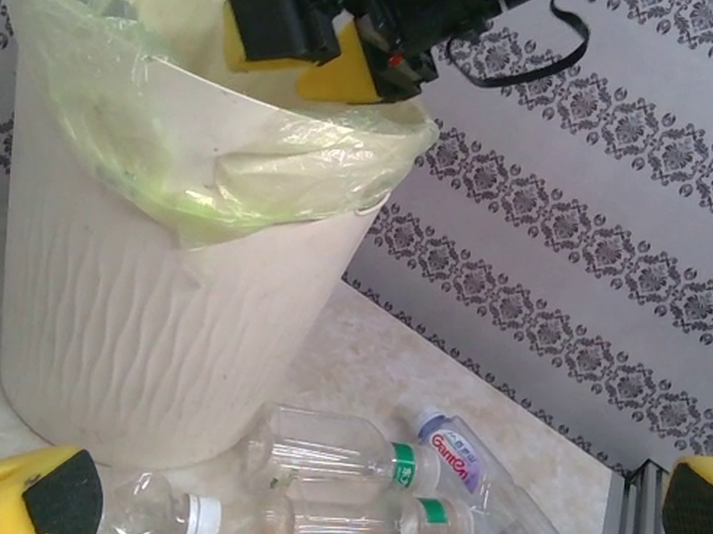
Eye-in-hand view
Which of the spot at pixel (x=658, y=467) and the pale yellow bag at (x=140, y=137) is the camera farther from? I think the spot at pixel (x=658, y=467).
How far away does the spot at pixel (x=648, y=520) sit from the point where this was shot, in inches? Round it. I'd say 24 inches.
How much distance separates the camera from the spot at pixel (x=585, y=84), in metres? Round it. 0.65 metres, roughly.
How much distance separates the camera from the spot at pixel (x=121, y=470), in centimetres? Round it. 42 centimetres, roughly.
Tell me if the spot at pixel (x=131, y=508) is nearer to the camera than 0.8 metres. Yes
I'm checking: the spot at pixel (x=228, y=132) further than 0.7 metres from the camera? No
